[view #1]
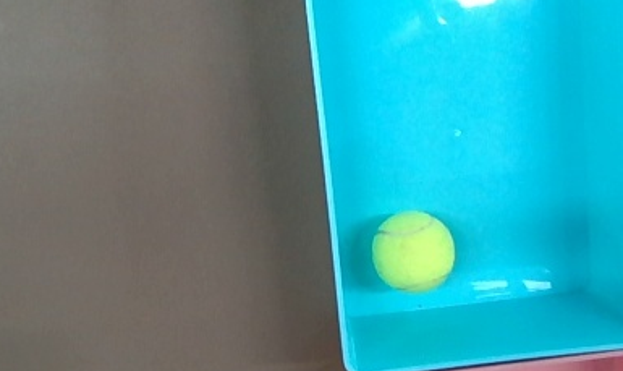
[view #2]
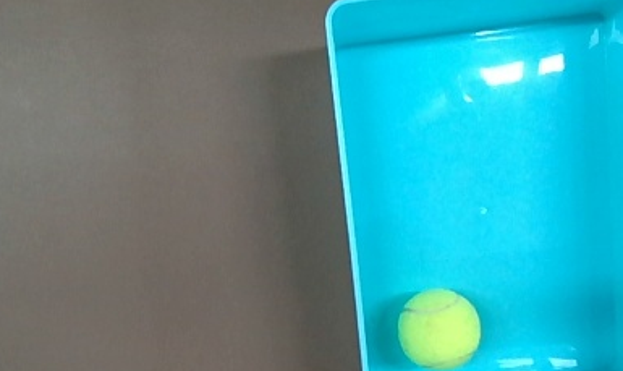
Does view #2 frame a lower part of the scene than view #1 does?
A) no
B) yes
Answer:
A
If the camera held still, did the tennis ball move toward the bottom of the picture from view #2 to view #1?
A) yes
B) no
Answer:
B
